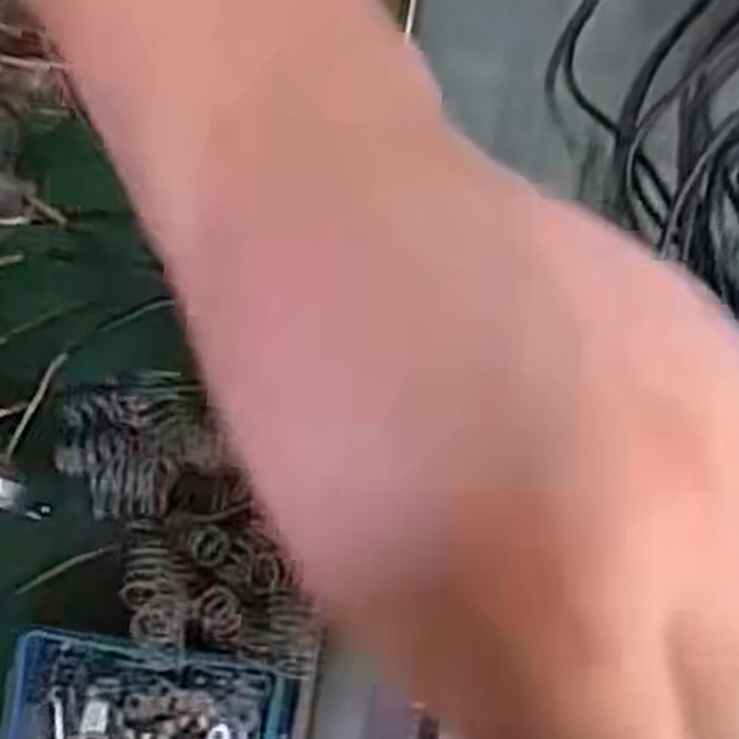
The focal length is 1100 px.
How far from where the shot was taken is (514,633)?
145 millimetres

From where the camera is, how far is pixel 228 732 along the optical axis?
29.5 cm

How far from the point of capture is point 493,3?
0.322 metres

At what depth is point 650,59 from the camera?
33.5cm

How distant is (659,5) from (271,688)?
9.11 inches

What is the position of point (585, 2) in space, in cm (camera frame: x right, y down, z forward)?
(6.5, -10.9, 33.2)

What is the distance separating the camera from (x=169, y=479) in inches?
12.07

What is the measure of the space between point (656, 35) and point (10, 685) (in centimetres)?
26.3

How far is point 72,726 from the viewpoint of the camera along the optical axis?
297 mm

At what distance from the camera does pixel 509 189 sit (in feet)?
0.588

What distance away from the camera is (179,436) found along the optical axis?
0.306 metres

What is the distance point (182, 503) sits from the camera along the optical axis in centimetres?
30.5

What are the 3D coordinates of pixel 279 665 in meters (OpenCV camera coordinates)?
(-0.024, 0.079, 0.289)

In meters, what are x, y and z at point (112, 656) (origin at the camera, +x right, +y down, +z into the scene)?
(-0.069, 0.077, 0.293)
